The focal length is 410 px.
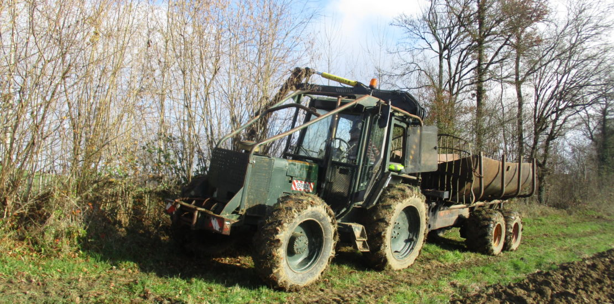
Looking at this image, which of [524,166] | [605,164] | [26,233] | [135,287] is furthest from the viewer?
[605,164]

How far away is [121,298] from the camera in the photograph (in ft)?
13.2

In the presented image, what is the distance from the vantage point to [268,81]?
797 cm

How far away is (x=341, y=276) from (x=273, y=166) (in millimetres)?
1768

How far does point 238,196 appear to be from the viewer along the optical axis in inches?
188

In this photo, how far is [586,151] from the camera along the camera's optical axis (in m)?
24.6

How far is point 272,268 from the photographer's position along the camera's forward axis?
14.2 feet

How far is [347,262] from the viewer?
631 centimetres

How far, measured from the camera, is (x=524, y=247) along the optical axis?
9039 millimetres

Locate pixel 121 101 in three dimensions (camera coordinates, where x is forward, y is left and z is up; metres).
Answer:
(6.34, 2.86, 0.77)

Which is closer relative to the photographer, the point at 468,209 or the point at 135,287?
the point at 135,287

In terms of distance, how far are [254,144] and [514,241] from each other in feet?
22.2

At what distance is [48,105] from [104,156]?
1.18m

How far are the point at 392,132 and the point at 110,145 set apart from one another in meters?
4.30

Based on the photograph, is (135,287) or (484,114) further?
(484,114)

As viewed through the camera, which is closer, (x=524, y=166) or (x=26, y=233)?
(x=26, y=233)

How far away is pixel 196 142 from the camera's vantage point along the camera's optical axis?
7570 mm

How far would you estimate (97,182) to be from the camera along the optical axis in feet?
19.9

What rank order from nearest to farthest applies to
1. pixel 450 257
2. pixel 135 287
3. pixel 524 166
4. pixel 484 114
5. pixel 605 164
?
pixel 135 287
pixel 450 257
pixel 524 166
pixel 484 114
pixel 605 164

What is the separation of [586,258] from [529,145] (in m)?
13.3

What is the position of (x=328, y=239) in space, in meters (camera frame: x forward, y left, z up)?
(5.03, -0.26, -1.07)

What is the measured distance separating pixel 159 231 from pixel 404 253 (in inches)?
152

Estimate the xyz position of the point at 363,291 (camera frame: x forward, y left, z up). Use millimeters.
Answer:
(4938, -682, -1674)
